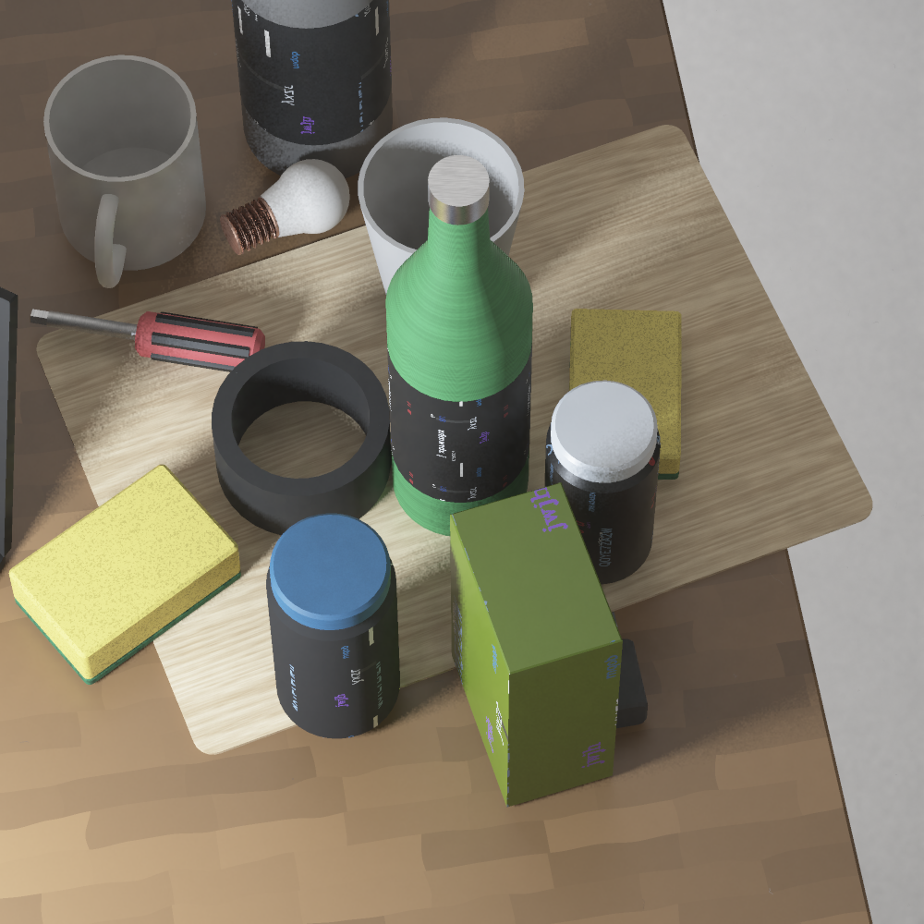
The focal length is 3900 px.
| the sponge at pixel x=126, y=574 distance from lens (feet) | 7 |
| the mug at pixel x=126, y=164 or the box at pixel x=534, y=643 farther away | mug |
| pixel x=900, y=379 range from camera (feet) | 10 |
